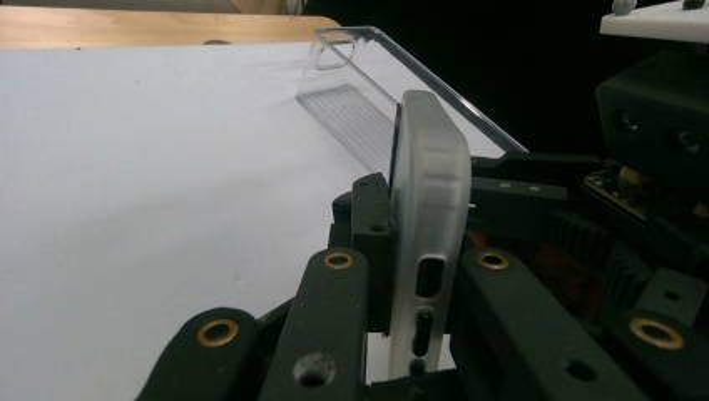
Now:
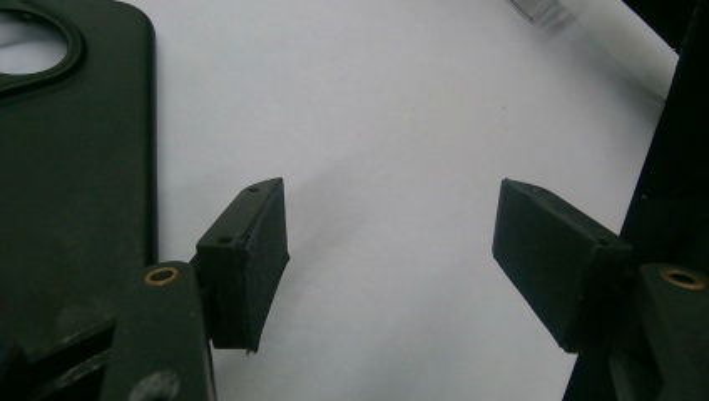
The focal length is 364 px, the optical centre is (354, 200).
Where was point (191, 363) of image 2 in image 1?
on the gripper
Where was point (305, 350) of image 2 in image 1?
out of view
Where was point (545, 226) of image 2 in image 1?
on the gripper
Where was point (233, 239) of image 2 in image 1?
on the gripper
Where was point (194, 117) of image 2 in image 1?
out of view
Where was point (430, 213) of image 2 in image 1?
out of view
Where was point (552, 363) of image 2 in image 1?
out of view
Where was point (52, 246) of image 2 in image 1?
out of view
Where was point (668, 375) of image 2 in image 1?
on the gripper
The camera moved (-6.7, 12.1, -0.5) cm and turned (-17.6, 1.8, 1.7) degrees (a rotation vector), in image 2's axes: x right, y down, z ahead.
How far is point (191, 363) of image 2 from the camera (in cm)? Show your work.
Match in image 1: it moves with the camera, so can't triangulate
Estimated depth ≈ 5.0 cm
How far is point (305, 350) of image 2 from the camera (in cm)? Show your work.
Match in image 1: out of view, so can't triangulate
Estimated depth ≈ 13.3 cm
